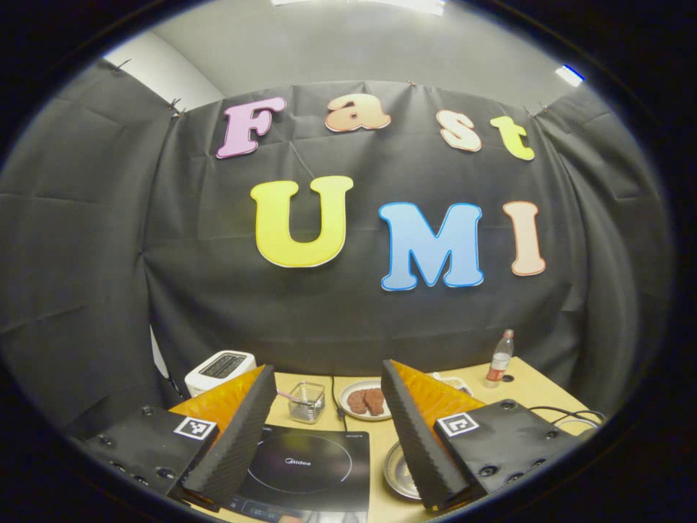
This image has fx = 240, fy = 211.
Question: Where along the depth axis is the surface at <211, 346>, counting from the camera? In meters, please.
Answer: 0.759 metres.

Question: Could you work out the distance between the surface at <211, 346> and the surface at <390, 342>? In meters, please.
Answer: 0.697 metres.

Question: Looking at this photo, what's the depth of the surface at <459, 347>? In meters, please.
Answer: 0.743 metres.

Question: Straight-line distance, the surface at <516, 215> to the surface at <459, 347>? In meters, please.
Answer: 0.622 metres.

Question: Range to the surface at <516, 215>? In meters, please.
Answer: 0.737 metres.

